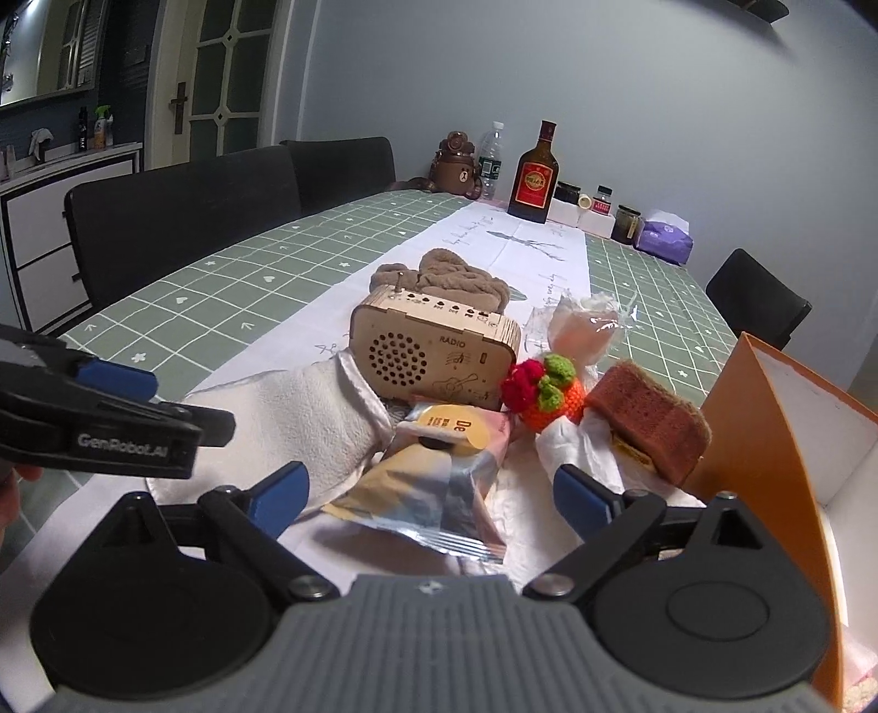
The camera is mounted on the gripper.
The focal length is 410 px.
**Give your best guess for how wide the crocheted orange fruit located at (544, 392) is. No need to be exact. Tell me briefly.**
Just about 5 centimeters.

**What's the range from the camera to the wooden radio located at (412, 343)? No need to be exact. Tell me briefly.**
The wooden radio located at (412, 343) sits about 27 centimeters away.

**How long would a straight line from the crocheted orange fruit located at (544, 392) to the foil snack packet located at (434, 476) be? No need to be exact. Tell me briefly.**
8 centimeters or so.

**Please tell me whether the crocheted orange fruit located at (544, 392) or the foil snack packet located at (434, 476) is farther from the camera. Tell me briefly.**
The crocheted orange fruit, it's more distant.

**What's the distance to the brown sponge located at (651, 417) from the camera position? No need to be exact. Tell me briefly.**
The depth is 19 centimeters.

